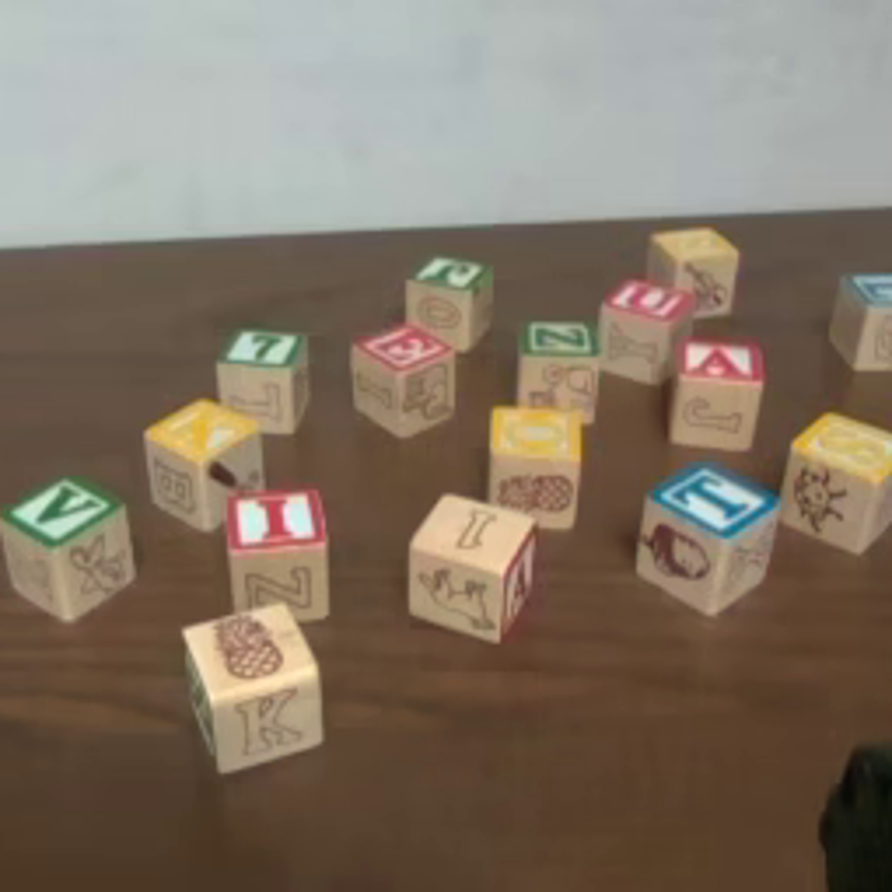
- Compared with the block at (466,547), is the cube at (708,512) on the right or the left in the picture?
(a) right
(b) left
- (a)
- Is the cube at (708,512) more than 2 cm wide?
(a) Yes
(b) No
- (a)
